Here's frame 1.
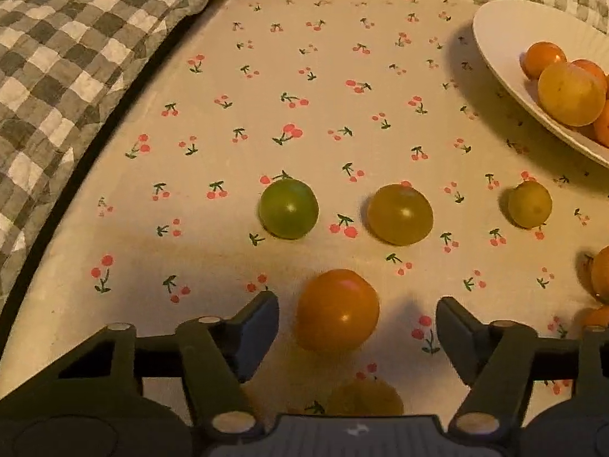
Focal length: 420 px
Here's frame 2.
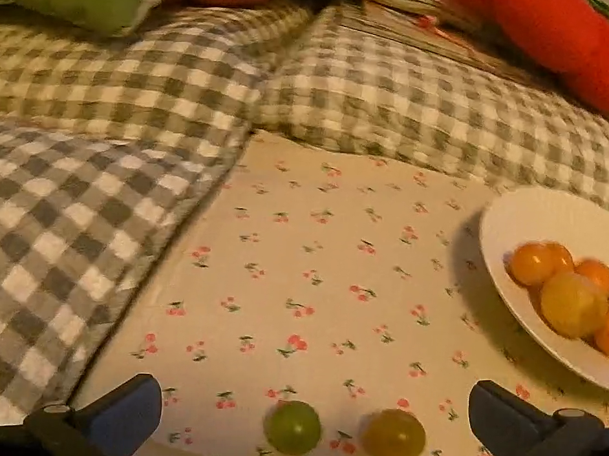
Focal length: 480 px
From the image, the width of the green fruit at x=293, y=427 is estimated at 28 mm.
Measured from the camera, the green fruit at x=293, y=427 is 229 mm away.
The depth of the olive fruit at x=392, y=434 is 235 mm.
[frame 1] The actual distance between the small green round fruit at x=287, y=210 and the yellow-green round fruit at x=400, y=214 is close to 52 mm.
